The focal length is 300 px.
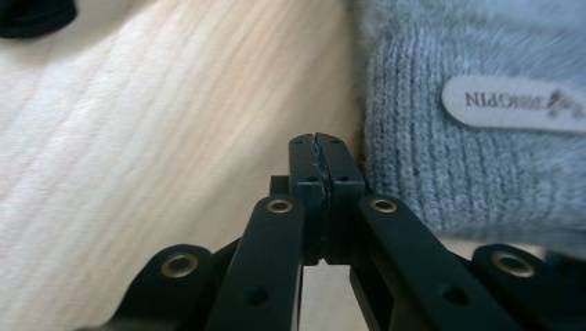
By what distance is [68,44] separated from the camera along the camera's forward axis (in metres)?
0.107

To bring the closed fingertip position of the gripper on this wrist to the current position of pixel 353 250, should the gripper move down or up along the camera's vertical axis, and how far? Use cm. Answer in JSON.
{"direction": "down", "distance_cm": 2.2}

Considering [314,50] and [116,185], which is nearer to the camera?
[116,185]

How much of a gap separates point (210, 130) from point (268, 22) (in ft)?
0.200

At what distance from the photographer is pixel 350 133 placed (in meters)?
0.140

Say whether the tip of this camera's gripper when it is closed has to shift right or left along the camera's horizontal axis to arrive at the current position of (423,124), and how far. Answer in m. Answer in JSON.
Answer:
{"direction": "right", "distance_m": 0.045}

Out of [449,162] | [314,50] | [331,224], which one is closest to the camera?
[331,224]

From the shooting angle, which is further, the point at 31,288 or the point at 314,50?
the point at 314,50

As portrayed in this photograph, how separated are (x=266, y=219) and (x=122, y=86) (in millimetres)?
80

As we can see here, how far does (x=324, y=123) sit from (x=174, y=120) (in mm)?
63

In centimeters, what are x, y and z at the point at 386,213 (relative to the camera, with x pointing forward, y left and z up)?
(7.4, -2.3, -1.2)

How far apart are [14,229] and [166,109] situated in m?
0.059

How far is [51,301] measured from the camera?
88 mm

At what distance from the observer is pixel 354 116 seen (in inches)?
5.65

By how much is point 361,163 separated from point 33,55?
127mm

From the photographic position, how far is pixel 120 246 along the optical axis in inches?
3.84

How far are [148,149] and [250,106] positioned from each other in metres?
0.043

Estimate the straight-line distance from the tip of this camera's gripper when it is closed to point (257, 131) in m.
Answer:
0.032

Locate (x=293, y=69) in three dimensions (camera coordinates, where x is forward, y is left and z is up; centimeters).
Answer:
(13.8, 0.0, 4.4)

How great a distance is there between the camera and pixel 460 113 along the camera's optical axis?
12.3cm

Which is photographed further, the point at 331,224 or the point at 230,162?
the point at 230,162

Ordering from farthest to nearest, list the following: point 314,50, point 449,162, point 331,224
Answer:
point 314,50
point 449,162
point 331,224

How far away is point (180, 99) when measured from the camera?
11.6 cm

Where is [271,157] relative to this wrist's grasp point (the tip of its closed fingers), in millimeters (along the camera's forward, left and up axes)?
(12, 19, 5)

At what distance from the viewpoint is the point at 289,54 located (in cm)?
13.9

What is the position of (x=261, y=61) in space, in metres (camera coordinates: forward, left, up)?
(0.133, 0.014, 0.046)

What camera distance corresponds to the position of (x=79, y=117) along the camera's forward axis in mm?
102
